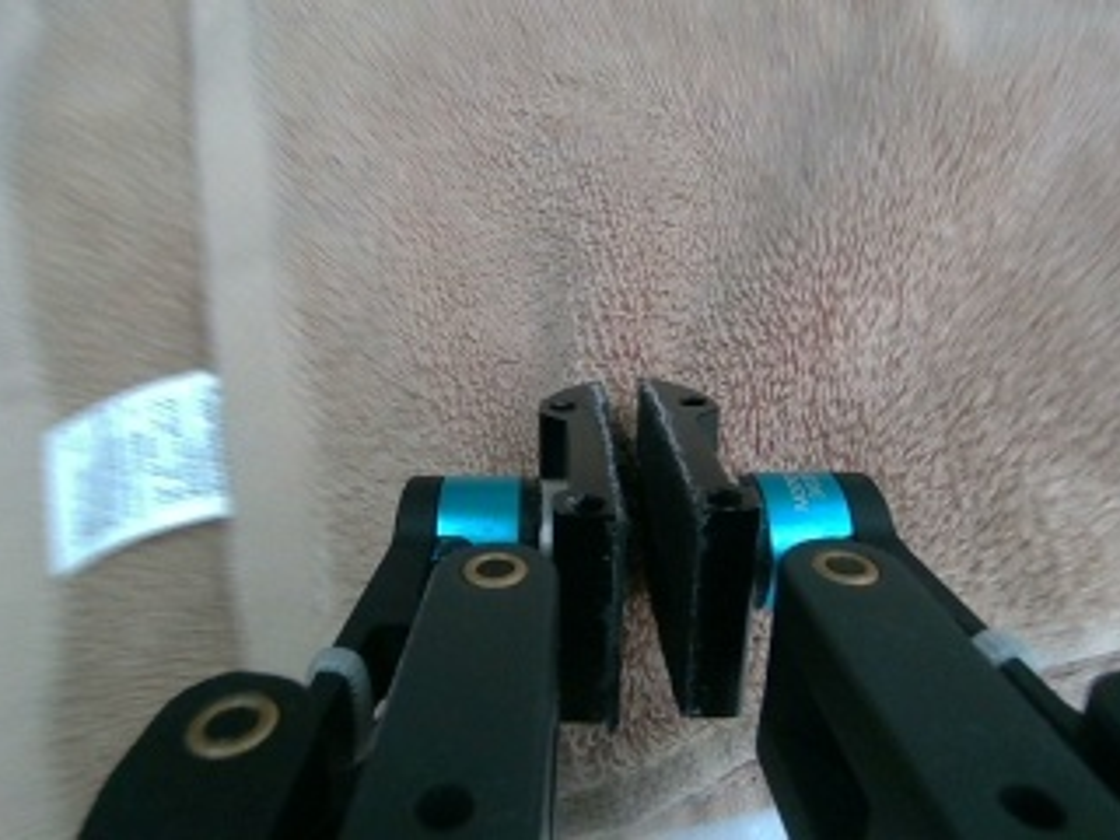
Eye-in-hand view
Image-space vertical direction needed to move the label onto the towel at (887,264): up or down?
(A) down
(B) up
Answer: B
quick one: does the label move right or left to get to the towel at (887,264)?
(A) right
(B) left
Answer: A
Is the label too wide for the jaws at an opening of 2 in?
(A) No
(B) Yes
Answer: A
